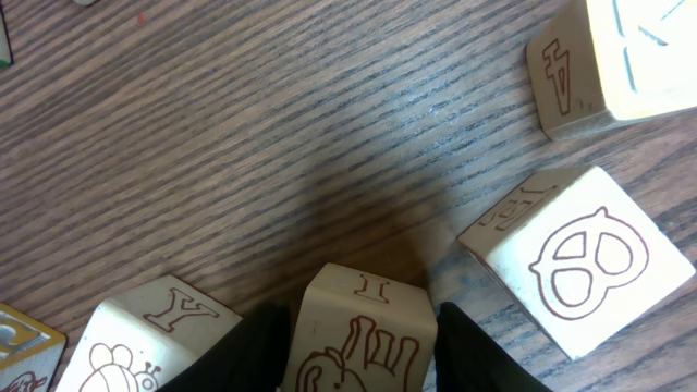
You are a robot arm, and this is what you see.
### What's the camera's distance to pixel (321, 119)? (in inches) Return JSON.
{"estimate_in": 4.2}

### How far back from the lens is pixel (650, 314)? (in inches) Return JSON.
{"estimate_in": 3.8}

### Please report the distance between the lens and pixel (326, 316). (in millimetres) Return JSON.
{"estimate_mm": 78}

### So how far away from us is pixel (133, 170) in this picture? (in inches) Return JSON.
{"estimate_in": 4.5}

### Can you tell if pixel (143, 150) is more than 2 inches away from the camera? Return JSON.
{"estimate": true}

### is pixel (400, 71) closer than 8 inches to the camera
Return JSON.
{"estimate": true}

